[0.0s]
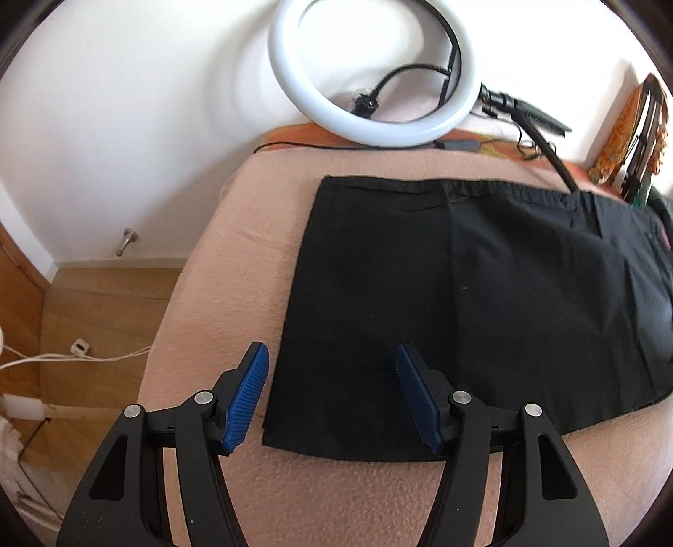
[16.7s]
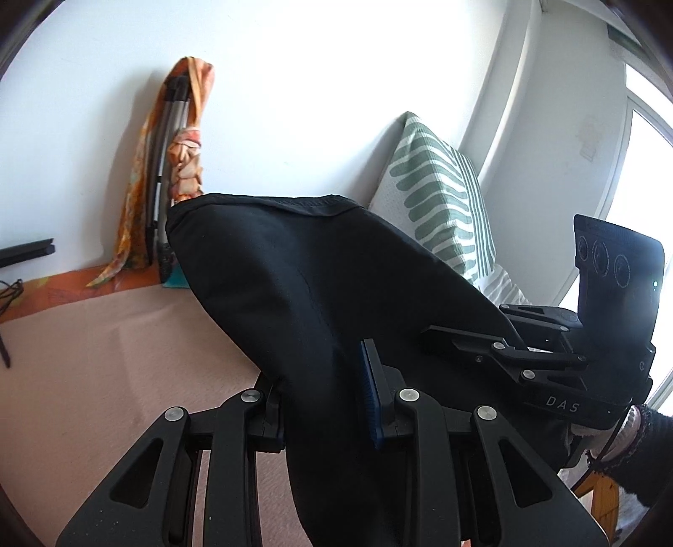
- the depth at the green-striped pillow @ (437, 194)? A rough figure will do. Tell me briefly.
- About 59 centimeters.
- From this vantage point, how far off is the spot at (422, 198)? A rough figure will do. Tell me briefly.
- Looks like 61 centimeters.
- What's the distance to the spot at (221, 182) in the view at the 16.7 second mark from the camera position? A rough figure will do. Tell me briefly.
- Estimated at 40 centimeters.
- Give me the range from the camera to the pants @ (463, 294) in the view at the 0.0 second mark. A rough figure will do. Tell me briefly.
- Roughly 14 centimeters.
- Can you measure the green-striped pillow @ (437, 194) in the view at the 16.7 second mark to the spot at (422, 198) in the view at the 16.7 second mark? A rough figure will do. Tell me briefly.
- roughly 4 centimeters
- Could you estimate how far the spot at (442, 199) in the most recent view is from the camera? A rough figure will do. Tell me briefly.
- I'd estimate 59 centimeters.
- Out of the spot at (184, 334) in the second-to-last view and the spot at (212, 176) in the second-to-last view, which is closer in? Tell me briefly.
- Looks like the spot at (184, 334) in the second-to-last view.
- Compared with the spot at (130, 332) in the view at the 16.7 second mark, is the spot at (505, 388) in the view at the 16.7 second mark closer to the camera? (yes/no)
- Yes
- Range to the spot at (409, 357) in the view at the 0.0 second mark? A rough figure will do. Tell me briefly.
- Approximately 9 centimeters.
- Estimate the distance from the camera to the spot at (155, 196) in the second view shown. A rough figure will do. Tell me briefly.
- I'd estimate 29 centimeters.
